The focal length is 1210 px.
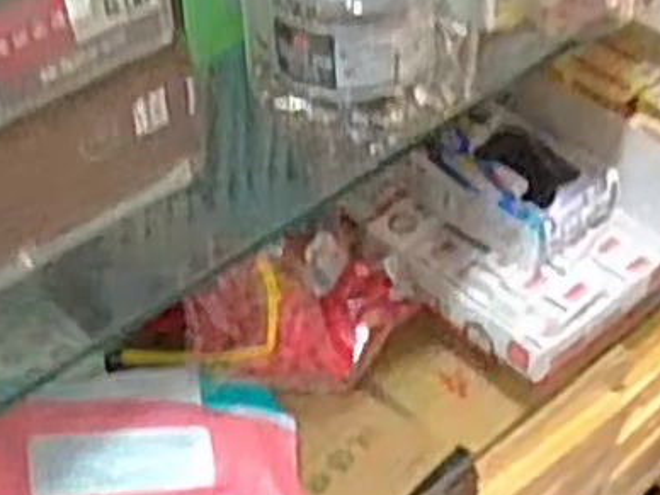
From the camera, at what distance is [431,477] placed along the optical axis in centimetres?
70.6

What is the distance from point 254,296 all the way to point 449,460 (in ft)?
0.495

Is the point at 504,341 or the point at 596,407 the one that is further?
the point at 596,407

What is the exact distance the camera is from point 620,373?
0.843 metres

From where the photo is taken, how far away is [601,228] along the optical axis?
779 millimetres

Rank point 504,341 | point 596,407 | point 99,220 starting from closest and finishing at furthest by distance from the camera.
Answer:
1. point 99,220
2. point 504,341
3. point 596,407

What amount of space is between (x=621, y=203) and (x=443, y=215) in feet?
0.368

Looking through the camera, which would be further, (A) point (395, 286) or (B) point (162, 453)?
(A) point (395, 286)

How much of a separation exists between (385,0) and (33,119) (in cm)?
14.5

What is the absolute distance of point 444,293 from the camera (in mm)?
748

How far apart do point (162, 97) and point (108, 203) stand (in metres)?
0.046

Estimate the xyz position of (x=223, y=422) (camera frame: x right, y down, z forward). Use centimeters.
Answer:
(-5.9, 9.7, 66.7)

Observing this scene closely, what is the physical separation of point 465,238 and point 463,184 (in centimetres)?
4.4

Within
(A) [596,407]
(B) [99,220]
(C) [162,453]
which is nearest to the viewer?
(B) [99,220]

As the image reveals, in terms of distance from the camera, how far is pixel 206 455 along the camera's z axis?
0.649 meters

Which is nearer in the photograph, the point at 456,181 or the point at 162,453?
the point at 162,453

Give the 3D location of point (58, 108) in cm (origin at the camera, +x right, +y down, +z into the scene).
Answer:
(-9.1, -4.7, 41.4)

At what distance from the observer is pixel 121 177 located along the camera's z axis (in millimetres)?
452

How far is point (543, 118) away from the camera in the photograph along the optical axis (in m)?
0.802

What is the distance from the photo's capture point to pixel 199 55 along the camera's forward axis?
51.1 cm

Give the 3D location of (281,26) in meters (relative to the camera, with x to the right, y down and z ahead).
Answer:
(-0.019, -0.086, 0.478)

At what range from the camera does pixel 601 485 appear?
0.894 m

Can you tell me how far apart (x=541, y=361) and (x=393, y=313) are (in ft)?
0.304
